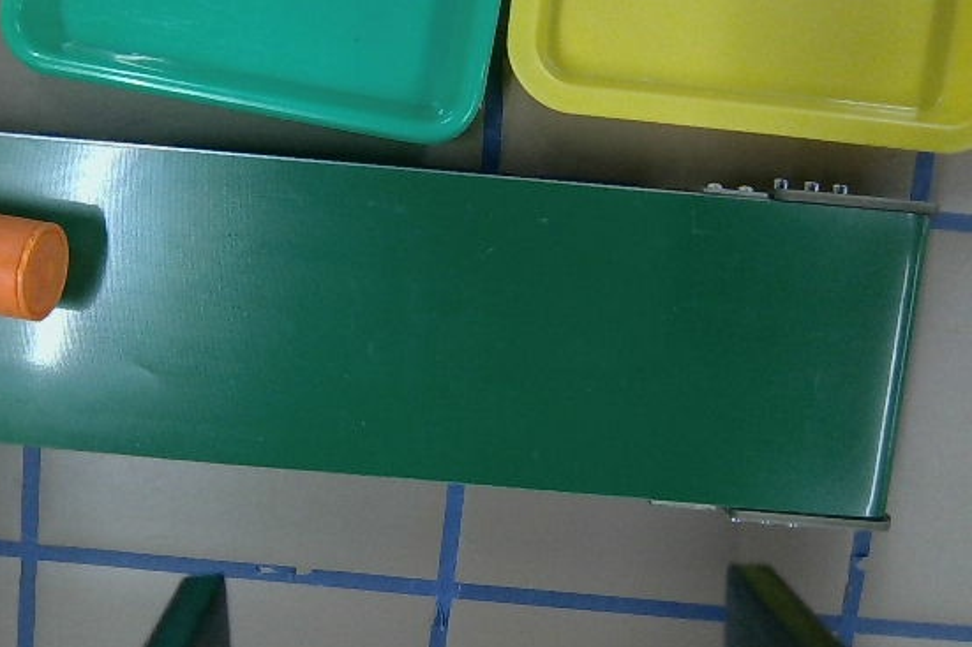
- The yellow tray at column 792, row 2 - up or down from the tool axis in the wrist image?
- Up, toward the yellow tray.
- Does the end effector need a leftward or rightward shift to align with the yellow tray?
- Right, no doubt.
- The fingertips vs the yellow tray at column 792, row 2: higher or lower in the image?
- In the image, the fingertips appear lower than the yellow tray at column 792, row 2.
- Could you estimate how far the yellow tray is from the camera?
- Looks like 0.433 meters.
